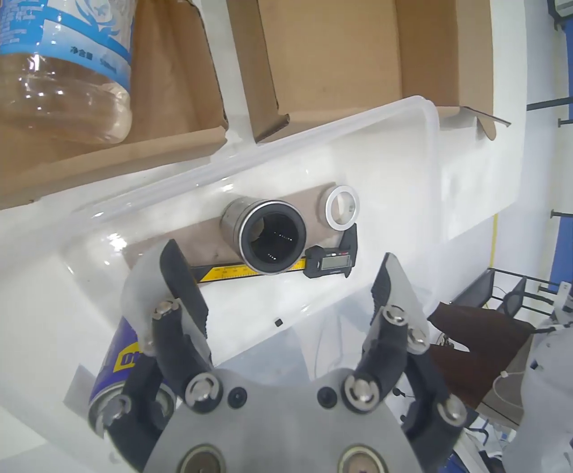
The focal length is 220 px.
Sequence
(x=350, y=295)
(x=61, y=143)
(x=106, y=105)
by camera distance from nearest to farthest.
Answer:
(x=106, y=105) → (x=61, y=143) → (x=350, y=295)

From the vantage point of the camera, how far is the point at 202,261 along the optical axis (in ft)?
0.647

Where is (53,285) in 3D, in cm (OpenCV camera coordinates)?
(-17.4, 3.0, 15.1)

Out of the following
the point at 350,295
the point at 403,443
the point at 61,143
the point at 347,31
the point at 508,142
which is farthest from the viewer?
the point at 508,142

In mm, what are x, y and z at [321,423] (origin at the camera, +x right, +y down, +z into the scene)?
(10, 46, 54)

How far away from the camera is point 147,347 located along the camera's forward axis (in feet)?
0.250

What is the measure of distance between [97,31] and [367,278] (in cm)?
33.8

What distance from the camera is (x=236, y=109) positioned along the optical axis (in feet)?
0.592

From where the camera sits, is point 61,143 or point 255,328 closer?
point 61,143

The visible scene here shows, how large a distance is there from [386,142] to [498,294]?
2.898 meters

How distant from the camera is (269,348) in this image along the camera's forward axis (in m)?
0.256

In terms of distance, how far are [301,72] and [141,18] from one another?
0.132 m

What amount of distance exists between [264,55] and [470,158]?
415 mm

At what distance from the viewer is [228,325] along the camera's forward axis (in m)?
0.225

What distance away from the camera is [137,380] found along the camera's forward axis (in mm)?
71

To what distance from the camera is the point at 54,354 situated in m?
0.160

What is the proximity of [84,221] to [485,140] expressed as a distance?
59.3 cm

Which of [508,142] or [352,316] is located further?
[508,142]

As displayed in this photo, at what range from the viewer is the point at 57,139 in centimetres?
13.3

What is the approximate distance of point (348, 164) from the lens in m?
0.245

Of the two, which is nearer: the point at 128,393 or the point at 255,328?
the point at 128,393

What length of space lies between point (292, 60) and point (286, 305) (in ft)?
0.813

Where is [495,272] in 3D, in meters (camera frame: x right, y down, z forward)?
(2.204, 0.272, 2.081)
